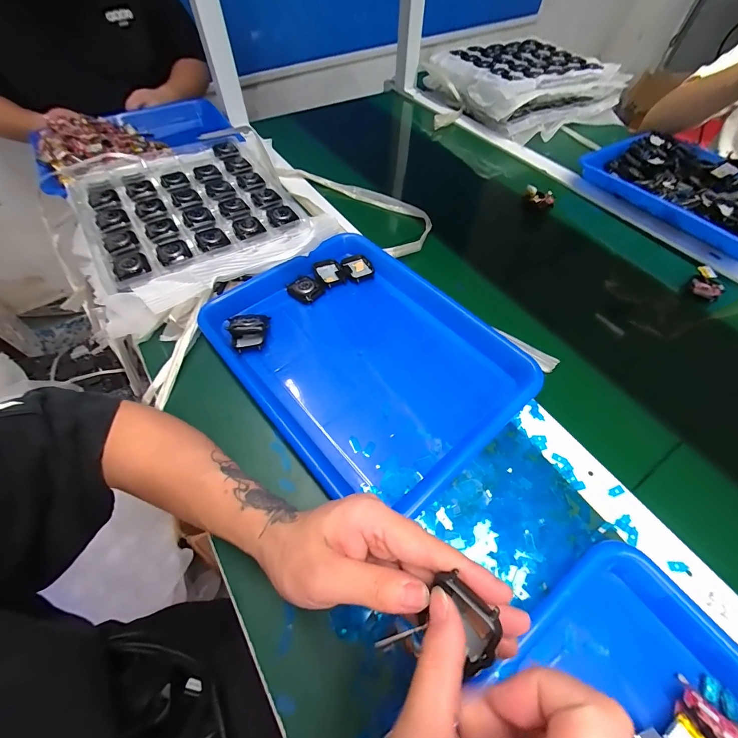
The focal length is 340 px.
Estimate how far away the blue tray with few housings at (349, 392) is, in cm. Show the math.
Edges: (258, 275), (457, 474)
Physical span ≈ 32.5 cm
Span in pixels = √((457 − 258)² + (474 − 275)²) = 281 px
Depth = focal length × physical span / span in pixels = 340 × 32.5 / 281 = 39.3 cm
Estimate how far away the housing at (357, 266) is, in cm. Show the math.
Edges: (341, 267), (373, 267)
Physical span ≈ 4.5 cm
Span in pixels = 373 − 341 = 32 px
Depth = focal length × physical span / span in pixels = 340 × 4.5 / 32 = 47.8 cm
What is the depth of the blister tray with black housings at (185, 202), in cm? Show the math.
Edges: (85, 241), (275, 171)
Physical span ≈ 30.9 cm
Span in pixels = √((275 − 85)² + (241 − 171)²) = 202 px
Depth = focal length × physical span / span in pixels = 340 × 30.9 / 202 = 52.0 cm
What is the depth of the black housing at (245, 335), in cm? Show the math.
Edges: (225, 327), (269, 327)
Physical span ≈ 5.3 cm
Span in pixels = 269 − 225 = 44 px
Depth = focal length × physical span / span in pixels = 340 × 5.3 / 44 = 41.0 cm
